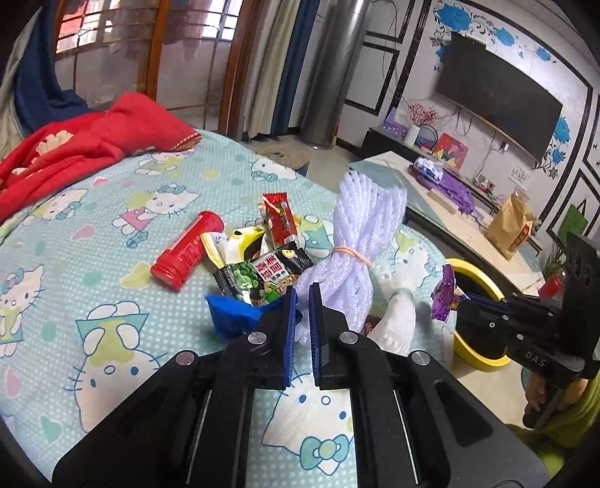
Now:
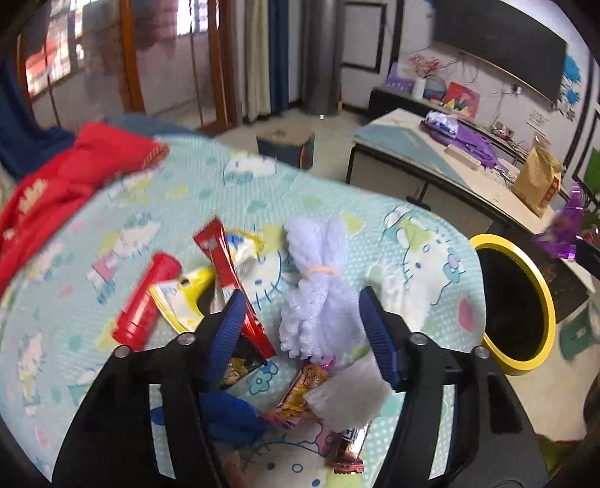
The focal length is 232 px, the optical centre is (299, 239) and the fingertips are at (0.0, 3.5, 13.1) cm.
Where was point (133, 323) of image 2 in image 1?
[178, 259]
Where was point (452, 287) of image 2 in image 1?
[431, 279]
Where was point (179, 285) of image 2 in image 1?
[232, 235]
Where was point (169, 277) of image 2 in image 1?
[216, 231]
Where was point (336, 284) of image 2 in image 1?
[361, 264]
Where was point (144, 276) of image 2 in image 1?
[191, 225]
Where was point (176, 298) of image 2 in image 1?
[228, 245]
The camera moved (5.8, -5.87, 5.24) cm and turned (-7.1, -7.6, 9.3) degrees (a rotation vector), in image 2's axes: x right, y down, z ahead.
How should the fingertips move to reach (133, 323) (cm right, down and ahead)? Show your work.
Same point in image 1: (178, 259)
Lens distortion: too large to triangulate
Depth ≈ 14.4 cm
Right of the camera ≈ -13.6 cm
Down from the camera ≈ 6.9 cm
From the fingertips = (right, down, depth) − fingertips = (-13.6, 6.9, 14.4) − (0.0, 3.5, 13.1) = (-13.6, 3.4, 1.3) cm
Between the fingers? no
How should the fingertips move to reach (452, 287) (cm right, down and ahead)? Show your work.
Same point in image 1: (431, 279)
Lens distortion: too large to triangulate
Depth ≈ 19.2 cm
Right of the camera ≈ 15.3 cm
Down from the camera ≈ 4.8 cm
From the fingertips = (right, down, depth) − fingertips = (15.3, 4.8, 19.2) − (0.0, 3.5, 13.1) = (15.3, 1.3, 6.1) cm
Between the fingers? no
